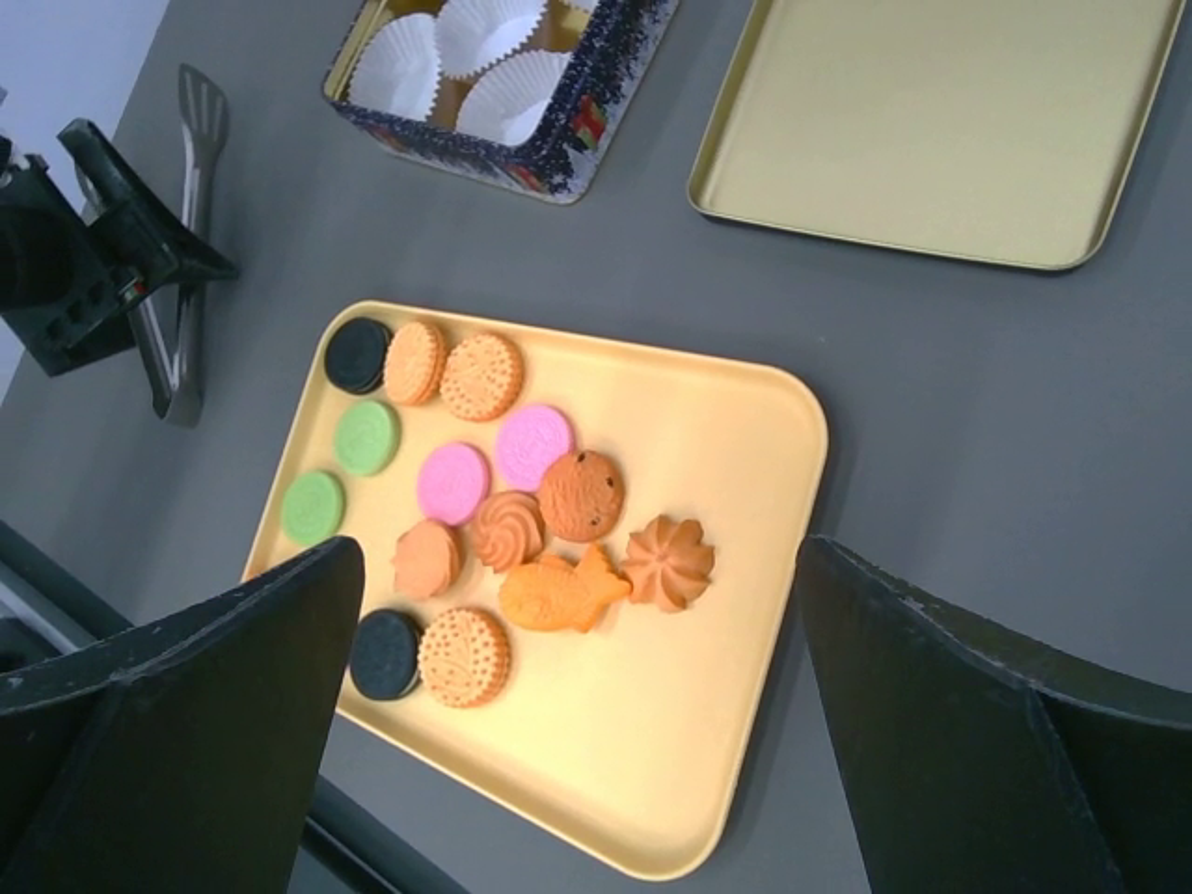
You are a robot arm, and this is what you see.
Question: A caption banner slides in from one edge of the photo. From which edge, bottom or top, must it come to cover the orange fish-shaped cookie near (548,595) before the tan cookie near (481,373)?
Answer: bottom

Question: In top-left-origin pixel coordinates, is the y of the orange fish-shaped cookie near (548,595) minus the y of the tan cookie near (481,373) negative or positive?
Answer: positive

